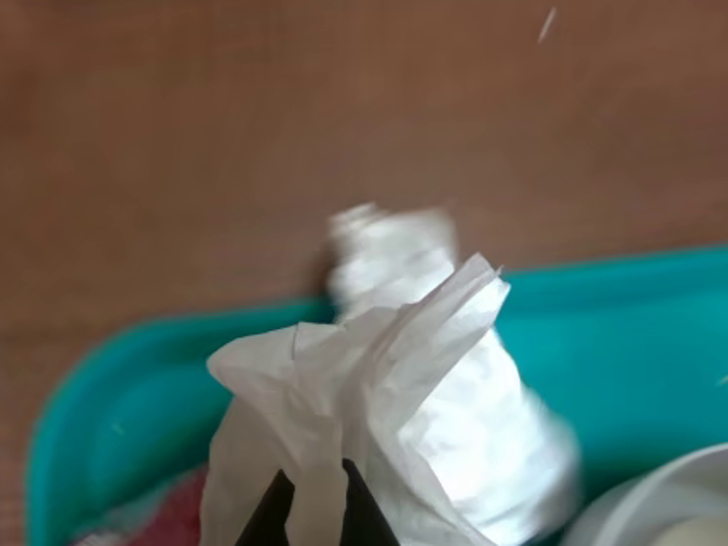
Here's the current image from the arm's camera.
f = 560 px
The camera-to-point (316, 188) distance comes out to twenty-three centimetres.
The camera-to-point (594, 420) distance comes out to twenty-one centimetres.
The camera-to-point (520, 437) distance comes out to seventeen centimetres.
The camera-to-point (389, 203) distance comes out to twenty-three centimetres.
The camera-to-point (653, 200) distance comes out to twenty-four centimetres.
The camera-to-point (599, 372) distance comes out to twenty-two centimetres.
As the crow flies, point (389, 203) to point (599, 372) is ten centimetres.
